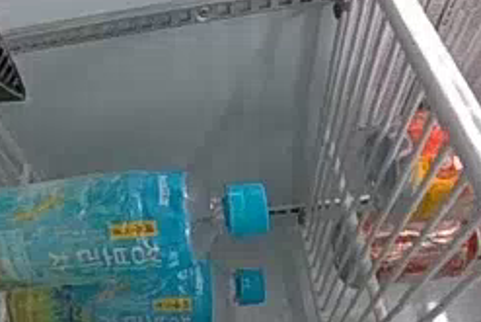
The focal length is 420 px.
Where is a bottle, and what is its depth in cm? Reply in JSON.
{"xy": [86, 229], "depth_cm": 22.7}
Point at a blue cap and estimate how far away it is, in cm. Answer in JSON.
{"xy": [246, 217], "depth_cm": 23.9}
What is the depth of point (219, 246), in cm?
53.9
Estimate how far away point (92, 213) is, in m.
0.228
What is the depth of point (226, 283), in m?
0.522
